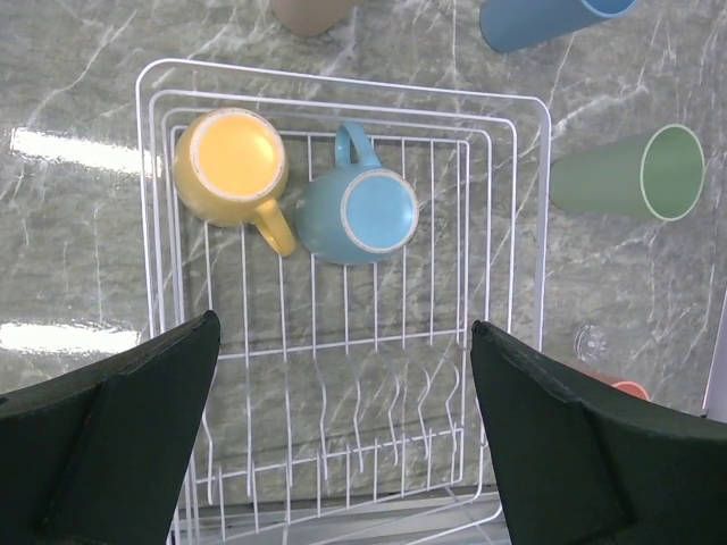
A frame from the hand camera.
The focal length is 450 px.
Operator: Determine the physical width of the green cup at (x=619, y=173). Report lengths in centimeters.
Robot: 8cm.
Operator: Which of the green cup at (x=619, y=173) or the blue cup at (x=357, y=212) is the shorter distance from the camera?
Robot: The blue cup.
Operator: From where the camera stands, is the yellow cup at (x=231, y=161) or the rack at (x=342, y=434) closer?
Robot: The yellow cup.
